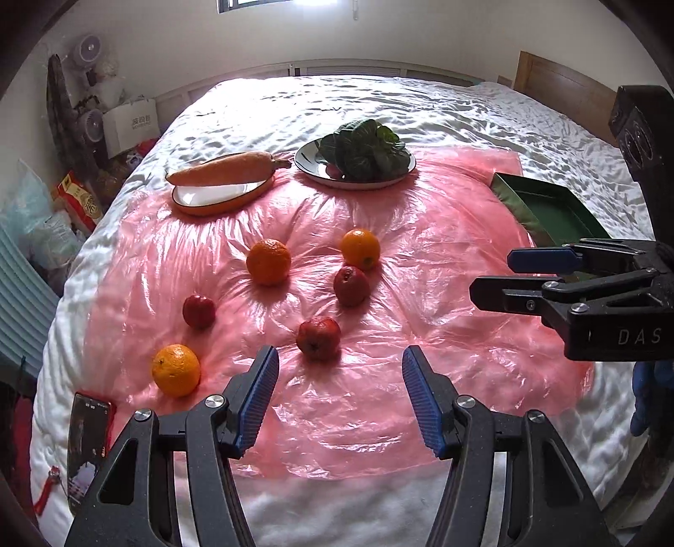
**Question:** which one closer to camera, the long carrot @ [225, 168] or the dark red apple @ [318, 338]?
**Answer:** The dark red apple

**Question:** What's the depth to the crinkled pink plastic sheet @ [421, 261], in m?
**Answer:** 0.248 meters

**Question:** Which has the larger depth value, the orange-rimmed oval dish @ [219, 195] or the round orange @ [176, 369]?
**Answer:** The orange-rimmed oval dish

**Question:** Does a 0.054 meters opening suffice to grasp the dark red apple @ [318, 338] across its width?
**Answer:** Yep

